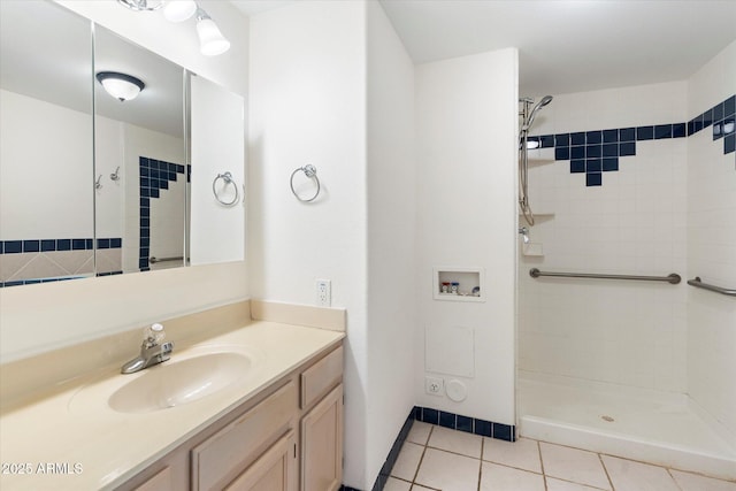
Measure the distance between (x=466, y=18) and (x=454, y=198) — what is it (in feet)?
3.14

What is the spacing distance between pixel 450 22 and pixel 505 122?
2.07ft

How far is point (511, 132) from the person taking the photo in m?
1.98

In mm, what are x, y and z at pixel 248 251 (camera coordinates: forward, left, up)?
(1713, 609, -29)

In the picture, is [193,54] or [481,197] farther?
[481,197]

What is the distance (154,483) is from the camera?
0.70 meters

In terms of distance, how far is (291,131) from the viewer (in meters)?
1.60

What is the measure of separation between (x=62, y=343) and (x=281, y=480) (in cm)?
80

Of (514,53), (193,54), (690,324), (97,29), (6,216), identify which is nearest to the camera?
(6,216)

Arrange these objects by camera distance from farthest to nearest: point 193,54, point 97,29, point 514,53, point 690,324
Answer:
point 690,324, point 514,53, point 193,54, point 97,29

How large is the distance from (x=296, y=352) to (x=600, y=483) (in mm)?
1703

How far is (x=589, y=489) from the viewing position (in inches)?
64.9

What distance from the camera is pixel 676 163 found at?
238 cm

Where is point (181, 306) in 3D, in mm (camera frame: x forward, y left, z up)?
(1379, 769, -251)

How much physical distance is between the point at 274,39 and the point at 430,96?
1.01 m

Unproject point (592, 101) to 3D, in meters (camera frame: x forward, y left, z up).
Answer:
(2.54, -1.70, 1.09)

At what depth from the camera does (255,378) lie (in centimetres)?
103

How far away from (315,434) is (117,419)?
696 millimetres

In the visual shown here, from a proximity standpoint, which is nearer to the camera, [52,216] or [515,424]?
[52,216]

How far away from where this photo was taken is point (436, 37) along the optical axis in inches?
74.1

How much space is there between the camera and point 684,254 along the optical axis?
2.36 m

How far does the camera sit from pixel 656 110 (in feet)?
7.91

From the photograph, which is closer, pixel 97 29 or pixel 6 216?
pixel 6 216
